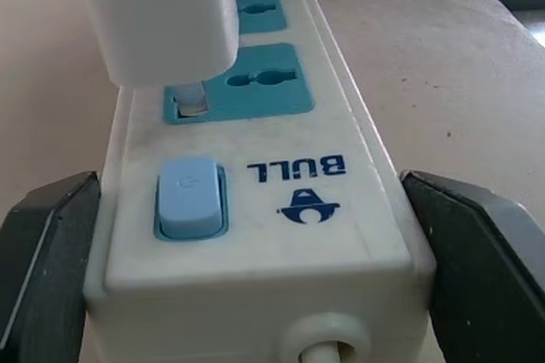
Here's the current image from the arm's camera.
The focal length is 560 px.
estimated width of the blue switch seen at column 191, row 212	1 centimeter
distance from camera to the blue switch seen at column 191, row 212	9 centimeters
